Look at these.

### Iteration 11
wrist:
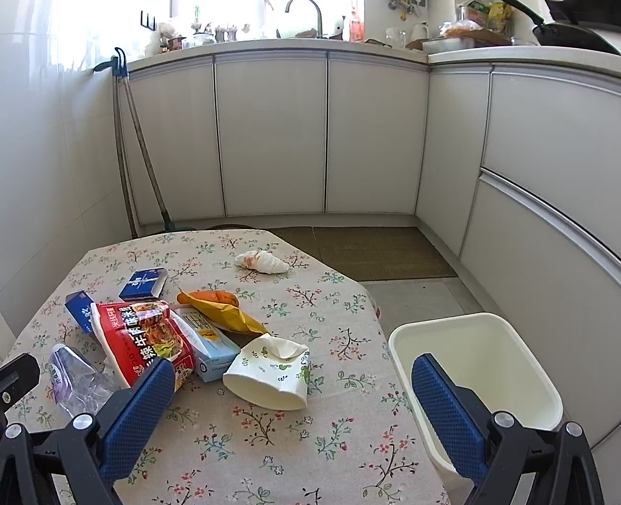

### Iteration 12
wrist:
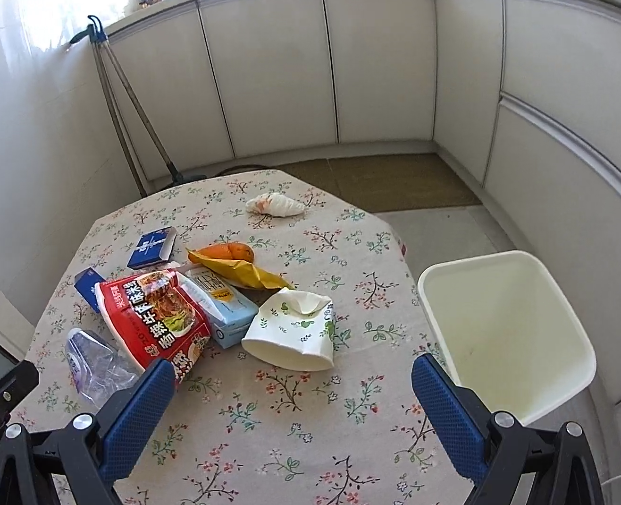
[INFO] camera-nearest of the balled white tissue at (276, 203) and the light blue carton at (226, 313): the light blue carton
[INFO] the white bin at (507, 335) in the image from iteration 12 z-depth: 40.7 cm
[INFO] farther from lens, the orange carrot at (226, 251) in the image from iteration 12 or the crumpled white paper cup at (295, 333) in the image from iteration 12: the orange carrot
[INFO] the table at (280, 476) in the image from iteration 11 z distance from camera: 20.5 cm
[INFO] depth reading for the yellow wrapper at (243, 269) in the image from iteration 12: 30.1 cm
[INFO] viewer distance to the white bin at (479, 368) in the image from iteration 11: 41.6 cm
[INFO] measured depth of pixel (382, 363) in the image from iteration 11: 32.6 cm
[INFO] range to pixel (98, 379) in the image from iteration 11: 24.9 cm
